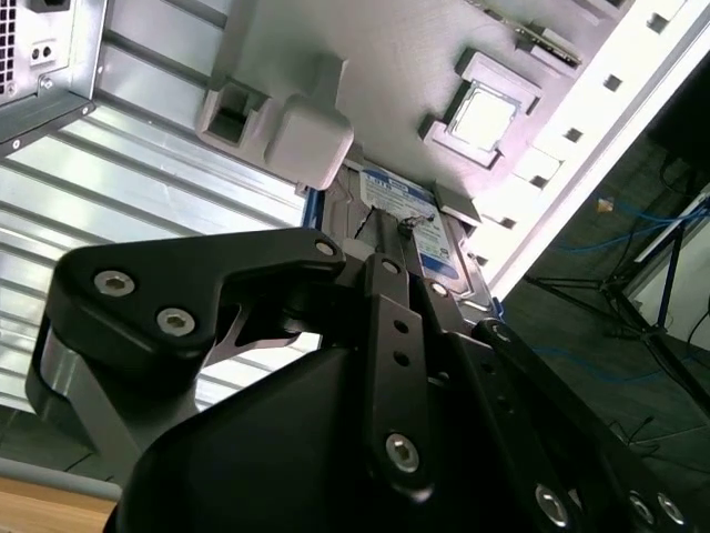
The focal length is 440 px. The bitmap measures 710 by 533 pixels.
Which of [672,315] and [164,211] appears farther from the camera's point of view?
[672,315]

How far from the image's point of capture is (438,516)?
0.062 m

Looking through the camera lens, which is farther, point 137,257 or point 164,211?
point 164,211

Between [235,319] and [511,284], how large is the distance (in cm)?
33.0

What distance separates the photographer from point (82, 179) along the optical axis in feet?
1.079

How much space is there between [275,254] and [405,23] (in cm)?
22.7

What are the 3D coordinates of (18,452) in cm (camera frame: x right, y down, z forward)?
(-111.2, 62.5, 144.0)

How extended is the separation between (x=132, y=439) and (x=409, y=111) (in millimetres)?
276

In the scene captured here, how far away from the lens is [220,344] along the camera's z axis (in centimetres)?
9.5

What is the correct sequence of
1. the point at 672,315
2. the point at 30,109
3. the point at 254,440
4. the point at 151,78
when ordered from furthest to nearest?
1. the point at 672,315
2. the point at 151,78
3. the point at 30,109
4. the point at 254,440

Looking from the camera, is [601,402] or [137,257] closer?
[137,257]

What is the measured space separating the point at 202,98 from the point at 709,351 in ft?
5.665

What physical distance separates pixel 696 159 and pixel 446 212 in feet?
3.953

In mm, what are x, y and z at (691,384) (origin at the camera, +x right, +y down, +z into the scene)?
(726, 259, 933)

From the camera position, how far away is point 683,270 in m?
1.203

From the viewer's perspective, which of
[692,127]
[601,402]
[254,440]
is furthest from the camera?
[601,402]

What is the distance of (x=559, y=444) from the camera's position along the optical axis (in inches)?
3.78

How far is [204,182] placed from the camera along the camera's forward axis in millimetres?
332

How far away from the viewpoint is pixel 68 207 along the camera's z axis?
34.2cm

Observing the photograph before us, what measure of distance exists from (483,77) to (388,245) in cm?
18.7

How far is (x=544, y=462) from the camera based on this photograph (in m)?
0.073

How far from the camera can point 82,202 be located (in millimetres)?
339

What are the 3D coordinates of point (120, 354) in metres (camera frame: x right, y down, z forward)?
(-0.037, 0.014, 0.068)
